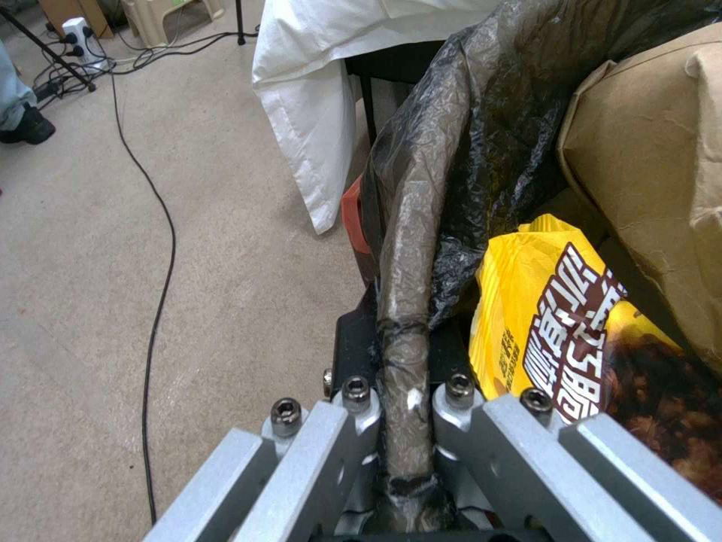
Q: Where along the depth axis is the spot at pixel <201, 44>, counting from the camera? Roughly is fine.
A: about 154 centimeters
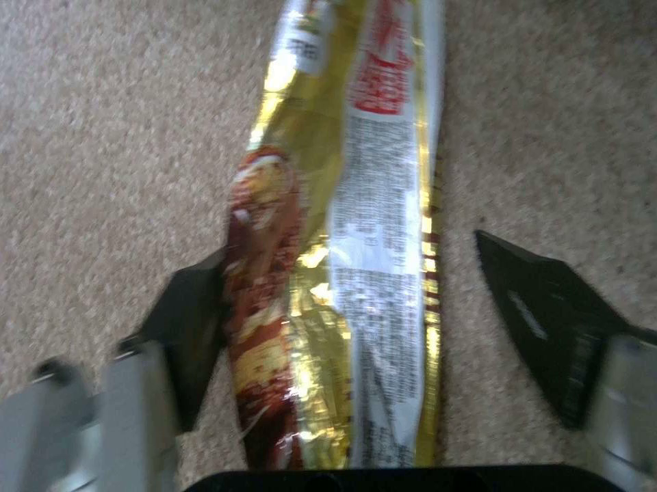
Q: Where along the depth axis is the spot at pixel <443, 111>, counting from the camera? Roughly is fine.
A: about 13 centimeters
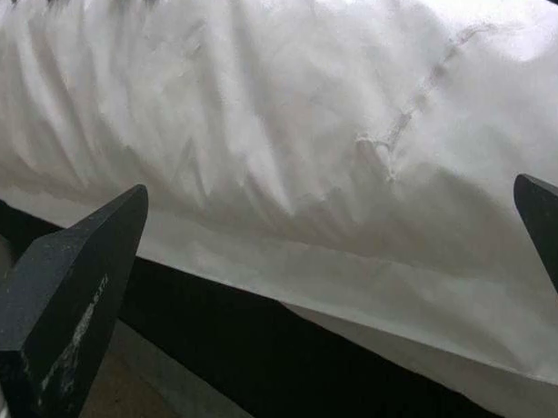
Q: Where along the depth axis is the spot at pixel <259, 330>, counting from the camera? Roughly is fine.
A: about 46 centimeters
